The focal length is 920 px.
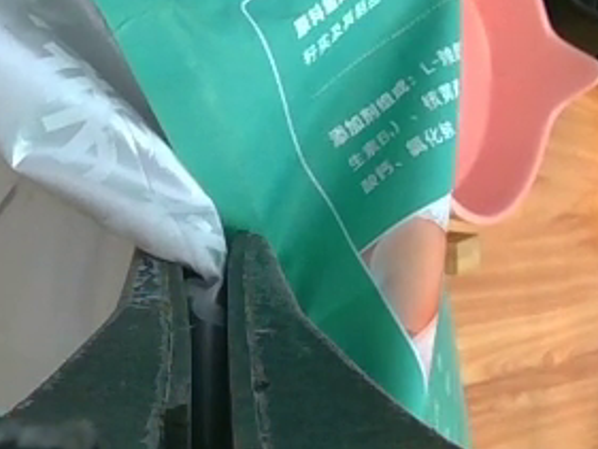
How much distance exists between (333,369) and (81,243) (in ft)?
0.21

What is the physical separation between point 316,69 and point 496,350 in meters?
0.43

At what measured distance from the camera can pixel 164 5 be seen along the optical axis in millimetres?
128

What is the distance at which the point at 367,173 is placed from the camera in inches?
5.86

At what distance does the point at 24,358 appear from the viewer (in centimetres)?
15.8

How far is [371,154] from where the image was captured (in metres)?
0.15

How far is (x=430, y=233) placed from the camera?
154 mm

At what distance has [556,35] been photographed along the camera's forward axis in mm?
483

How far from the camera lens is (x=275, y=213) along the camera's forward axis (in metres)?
0.14

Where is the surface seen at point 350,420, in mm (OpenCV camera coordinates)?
(4, 16, 79)

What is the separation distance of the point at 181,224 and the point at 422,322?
0.05 meters

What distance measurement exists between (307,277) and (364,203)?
0.053 feet

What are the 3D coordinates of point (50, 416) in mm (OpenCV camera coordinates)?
(-21, 16, 77)

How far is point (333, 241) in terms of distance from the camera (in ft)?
0.48

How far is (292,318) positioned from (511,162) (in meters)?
0.37

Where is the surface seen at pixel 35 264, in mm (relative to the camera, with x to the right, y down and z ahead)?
(-44, 7, 151)

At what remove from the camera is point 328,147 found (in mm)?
145

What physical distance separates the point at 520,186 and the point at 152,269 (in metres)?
0.35
